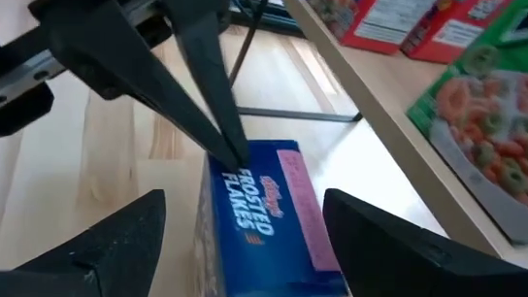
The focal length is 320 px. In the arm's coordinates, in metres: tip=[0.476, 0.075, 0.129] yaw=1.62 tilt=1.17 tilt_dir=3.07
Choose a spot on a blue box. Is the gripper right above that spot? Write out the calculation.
Blue box: at (270, 284)
Where the gripper would land: (243, 222)
Offset right in the picture ≈ 0.008 m
Offset up in the picture ≈ -0.020 m
Picture right, in the arm's axes = (cos(yaw), sin(yaw)) = (cos(1.62), sin(1.62)) = (-0.049, 0.999)
Picture up, in the arm's axes = (-sin(yaw), cos(yaw)) = (-0.999, -0.049)
Move = offset right × picture right + offset up × picture up = 0.008 × (-0.049, 0.999) + (-0.020) × (-0.999, -0.049) = (0.020, 0.009) m
New position = tip + move = (0.476, 0.075) + (0.020, 0.009) = (0.496, 0.084) m
Distance to move = √(0.020² + 0.009²) = 0.022 m
Lined up (within 0.02 m)? 0.022 ≥ 0.02, so no
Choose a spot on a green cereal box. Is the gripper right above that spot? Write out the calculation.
Green cereal box: at (471, 115)
Where the gripper would land: (243, 222)
Offset right in the picture ≈ 0.082 m
Offset up in the picture ≈ 0.036 m
Picture right, in the arm's axes = (cos(yaw), sin(yaw)) = (cos(1.62), sin(1.62)) = (-0.049, 0.999)
Picture up, in the arm's axes = (-sin(yaw), cos(yaw)) = (-0.999, -0.049)
Move = offset right × picture right + offset up × picture up = 0.082 × (-0.049, 0.999) + 0.036 × (-0.999, -0.049) = (-0.040, 0.080) m
New position = tip + move = (0.476, 0.075) + (-0.040, 0.080) = (0.436, 0.155) m
Distance to move = √((-0.040)² + 0.080²) = 0.089 m
Lined up (within 0.02 m)? 0.089 ≥ 0.02, so no
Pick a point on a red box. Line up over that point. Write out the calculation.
Red box: at (473, 2)
Where the gripper would land: (243, 222)
Offset right in the picture ≈ 0.124 m
Offset up in the picture ≈ 0.128 m
Picture right, in the arm's axes = (cos(yaw), sin(yaw)) = (cos(1.62), sin(1.62)) = (-0.049, 0.999)
Picture up, in the arm's axes = (-sin(yaw), cos(yaw)) = (-0.999, -0.049)
Move = offset right × picture right + offset up × picture up = 0.124 × (-0.049, 0.999) + 0.128 × (-0.999, -0.049) = (-0.134, 0.118) m
New position = tip + move = (0.476, 0.075) + (-0.134, 0.118) = (0.342, 0.193) m
Distance to move = √((-0.134)² + 0.118²) = 0.179 m
Already lined up (within 0.02 m)? 0.179 ≥ 0.02, so no
